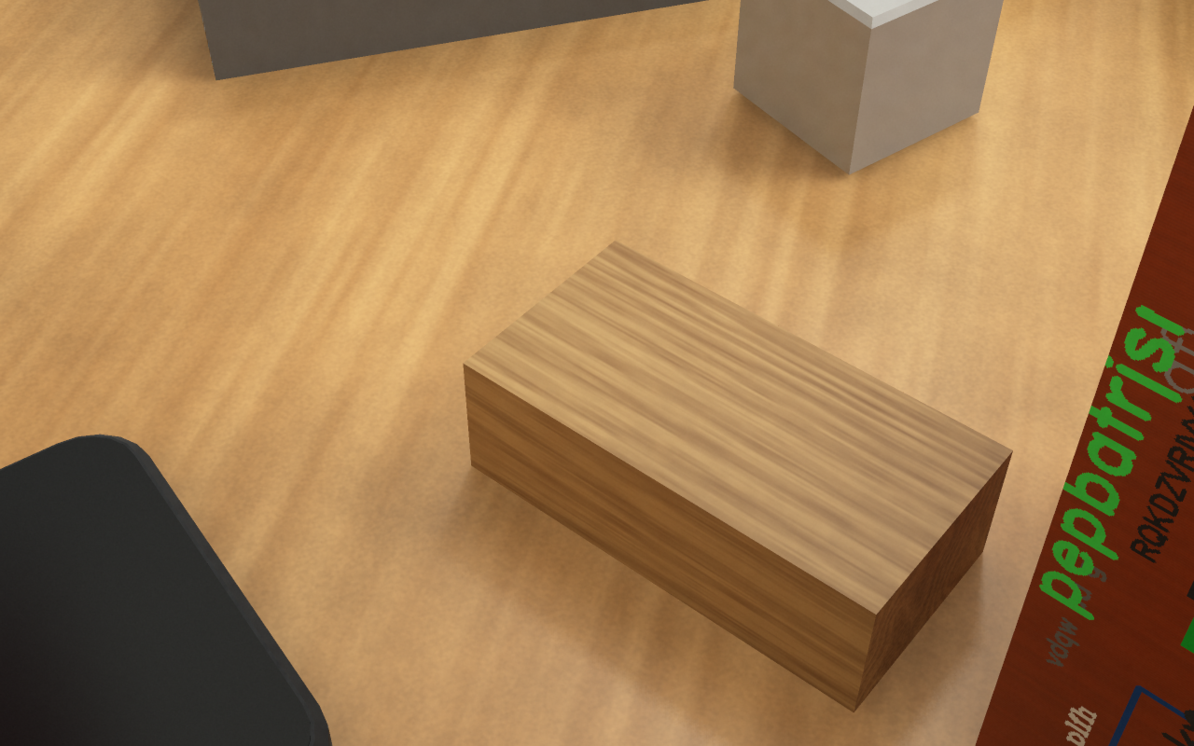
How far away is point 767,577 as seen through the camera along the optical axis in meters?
0.19

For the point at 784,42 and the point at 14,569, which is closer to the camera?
the point at 14,569

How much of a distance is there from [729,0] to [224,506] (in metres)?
0.16

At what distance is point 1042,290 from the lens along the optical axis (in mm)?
256

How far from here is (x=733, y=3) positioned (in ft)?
1.04

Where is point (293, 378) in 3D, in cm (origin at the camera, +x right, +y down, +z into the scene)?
(-4.8, 0.1, 24.1)

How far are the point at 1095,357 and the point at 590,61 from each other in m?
0.12

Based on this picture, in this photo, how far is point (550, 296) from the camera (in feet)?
0.73

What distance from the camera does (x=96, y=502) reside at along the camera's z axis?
213 millimetres

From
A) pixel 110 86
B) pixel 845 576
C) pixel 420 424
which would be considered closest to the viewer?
pixel 845 576

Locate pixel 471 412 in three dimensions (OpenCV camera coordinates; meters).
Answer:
(-0.018, 0.006, 0.219)

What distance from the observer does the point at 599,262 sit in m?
0.23

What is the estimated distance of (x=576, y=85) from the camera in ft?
0.97

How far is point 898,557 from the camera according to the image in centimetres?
19.0

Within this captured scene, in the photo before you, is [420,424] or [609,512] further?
[420,424]

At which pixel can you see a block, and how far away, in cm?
(735, 466), 20.0 cm

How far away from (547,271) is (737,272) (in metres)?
0.03
